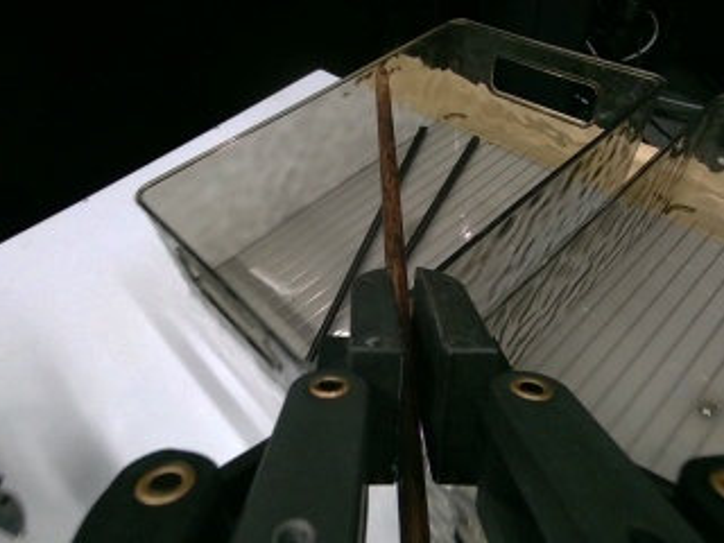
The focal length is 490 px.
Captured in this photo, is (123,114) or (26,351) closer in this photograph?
(26,351)

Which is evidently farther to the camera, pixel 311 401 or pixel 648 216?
pixel 648 216

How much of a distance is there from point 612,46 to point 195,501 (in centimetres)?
162.4

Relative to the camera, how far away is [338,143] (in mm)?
337

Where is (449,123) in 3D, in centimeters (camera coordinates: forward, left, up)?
(39.5, -7.0, 11.9)

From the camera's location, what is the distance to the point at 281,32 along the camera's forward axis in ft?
2.243

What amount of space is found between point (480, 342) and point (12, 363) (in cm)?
30.9

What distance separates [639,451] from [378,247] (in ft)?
0.566

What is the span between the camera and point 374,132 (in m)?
0.357

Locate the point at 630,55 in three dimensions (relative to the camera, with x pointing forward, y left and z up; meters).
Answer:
(1.331, -0.722, 0.583)

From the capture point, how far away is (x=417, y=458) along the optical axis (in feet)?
0.274

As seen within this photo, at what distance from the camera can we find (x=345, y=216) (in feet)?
1.098

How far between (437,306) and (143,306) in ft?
0.863

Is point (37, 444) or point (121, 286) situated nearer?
point (37, 444)

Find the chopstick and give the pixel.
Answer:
[388,170]

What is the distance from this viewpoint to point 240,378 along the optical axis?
0.262m

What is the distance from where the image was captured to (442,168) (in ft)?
1.171

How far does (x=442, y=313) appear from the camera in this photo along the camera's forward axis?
0.084 m
